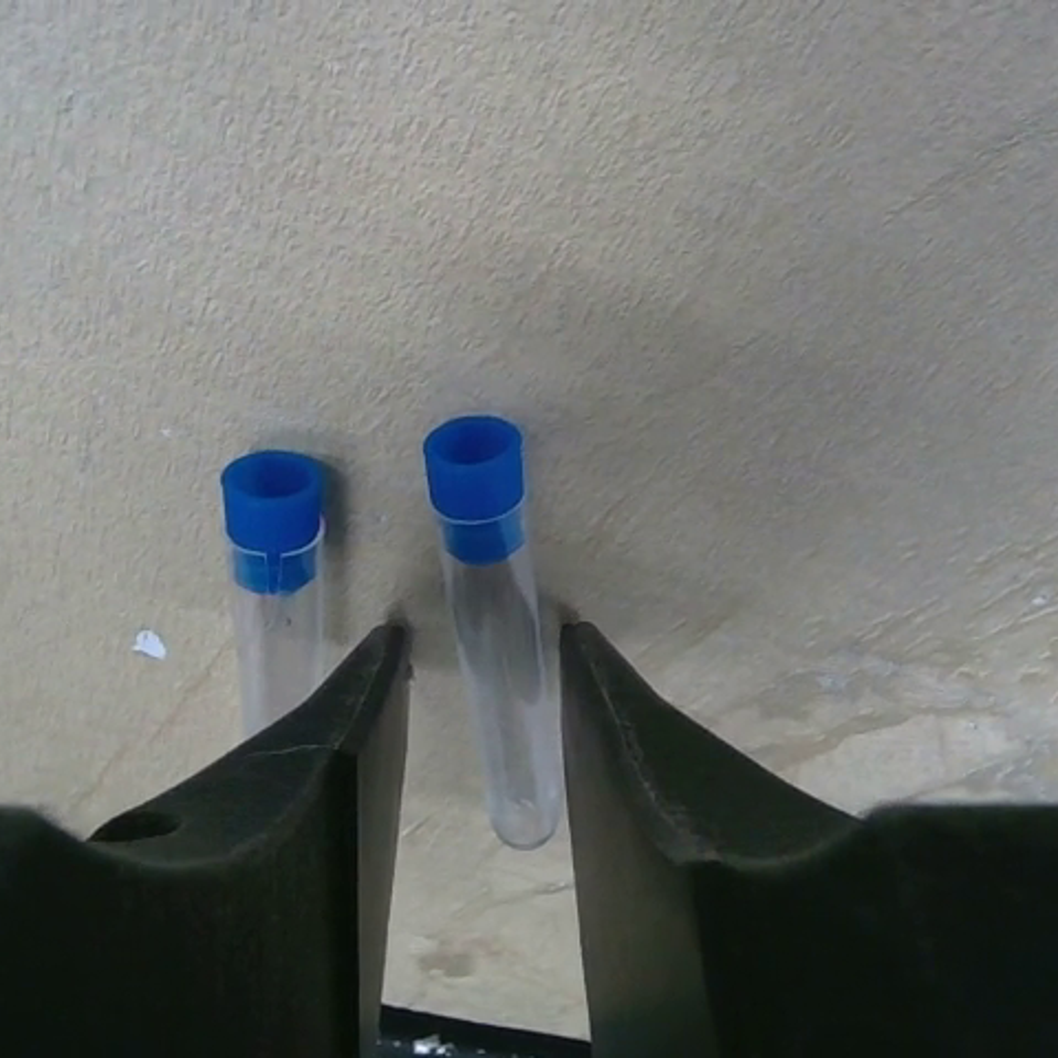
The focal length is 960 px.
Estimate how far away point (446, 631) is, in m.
0.150
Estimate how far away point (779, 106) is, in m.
0.104
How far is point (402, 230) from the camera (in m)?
0.112
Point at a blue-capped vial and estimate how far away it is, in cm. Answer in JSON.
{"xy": [472, 446], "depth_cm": 12.5}
